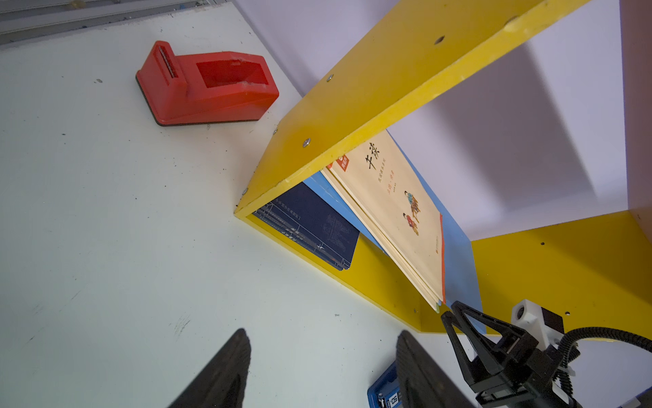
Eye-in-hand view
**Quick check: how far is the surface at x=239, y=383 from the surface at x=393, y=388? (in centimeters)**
approx. 41.8cm

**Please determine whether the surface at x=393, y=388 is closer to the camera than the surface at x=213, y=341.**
no

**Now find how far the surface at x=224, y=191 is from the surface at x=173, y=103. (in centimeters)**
approx. 11.0cm

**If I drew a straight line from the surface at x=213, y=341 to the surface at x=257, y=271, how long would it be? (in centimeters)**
approx. 8.9cm

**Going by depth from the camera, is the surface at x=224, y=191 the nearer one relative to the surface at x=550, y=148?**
yes

